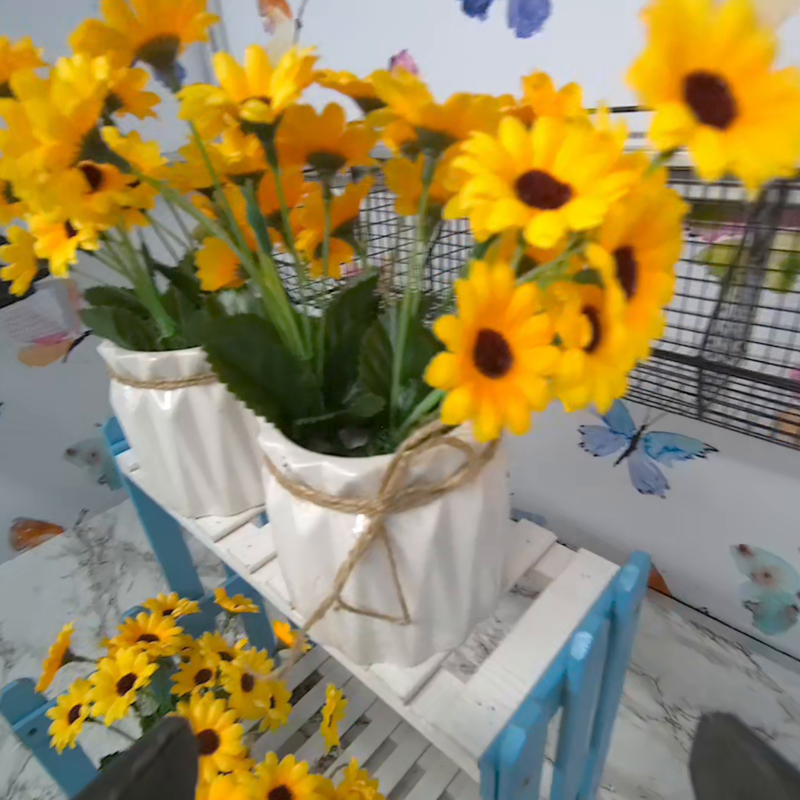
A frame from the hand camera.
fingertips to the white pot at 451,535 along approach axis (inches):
3
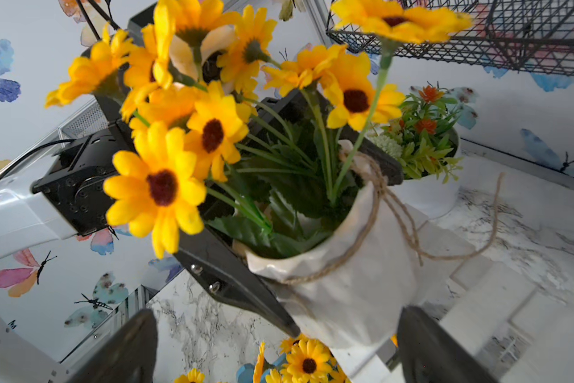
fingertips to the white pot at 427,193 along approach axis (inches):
12
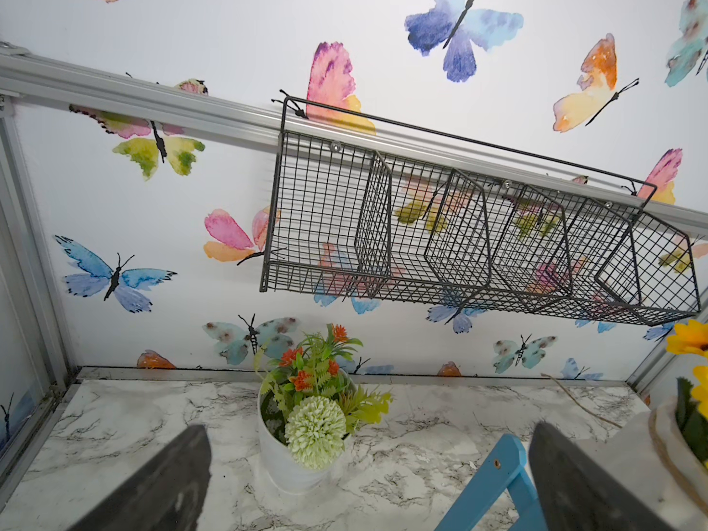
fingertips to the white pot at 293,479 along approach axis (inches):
7
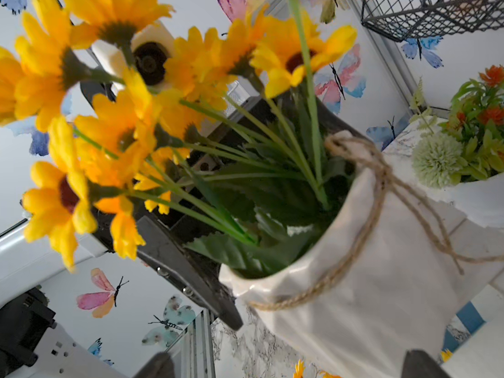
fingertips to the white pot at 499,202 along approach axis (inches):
11
